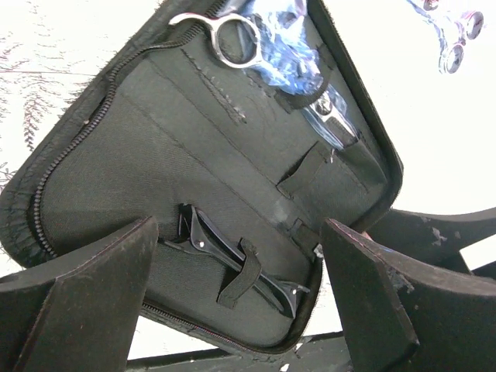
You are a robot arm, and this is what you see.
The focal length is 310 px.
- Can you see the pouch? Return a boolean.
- true
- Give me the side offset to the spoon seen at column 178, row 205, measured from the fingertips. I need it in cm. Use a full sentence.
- I can't tell, because I don't see any spoon.
